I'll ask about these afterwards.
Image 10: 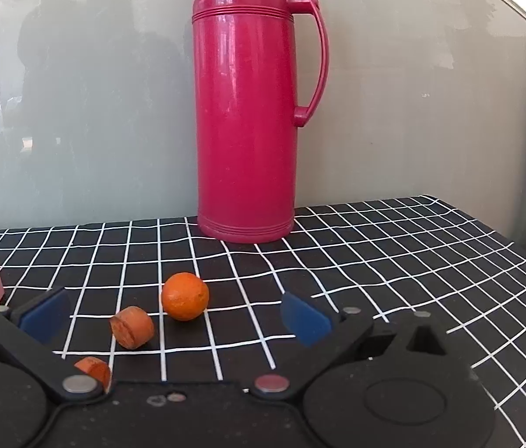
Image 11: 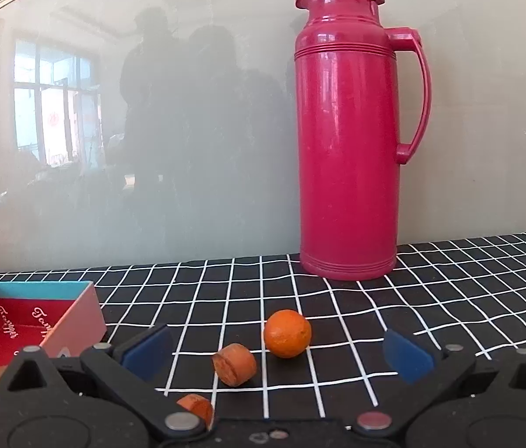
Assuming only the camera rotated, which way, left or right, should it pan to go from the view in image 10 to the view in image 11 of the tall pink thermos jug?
Left.
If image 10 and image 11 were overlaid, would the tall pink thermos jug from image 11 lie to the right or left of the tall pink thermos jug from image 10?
Right.
